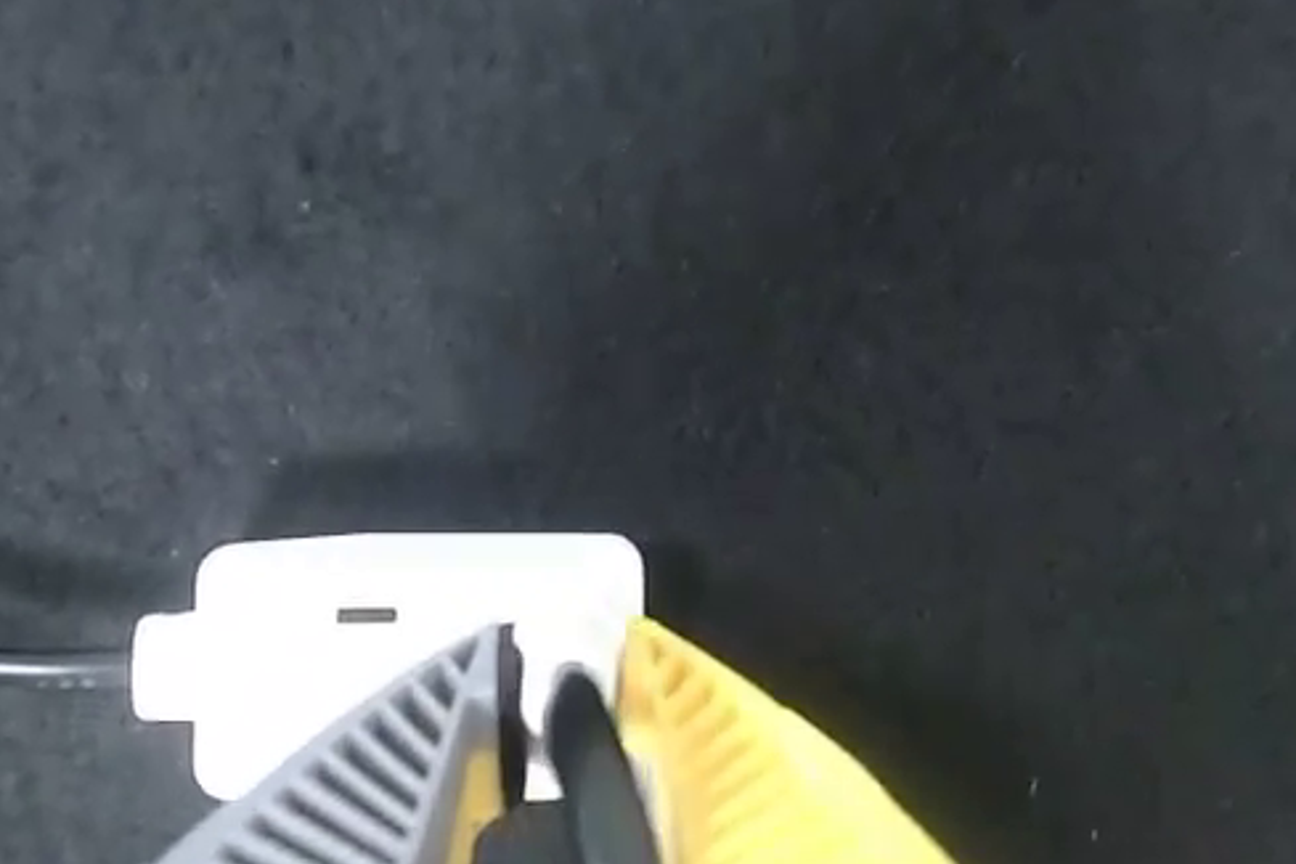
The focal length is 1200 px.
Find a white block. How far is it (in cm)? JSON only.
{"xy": [308, 648], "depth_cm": 12.5}
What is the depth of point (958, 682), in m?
0.134
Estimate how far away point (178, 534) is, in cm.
12.4
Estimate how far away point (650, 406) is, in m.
0.123
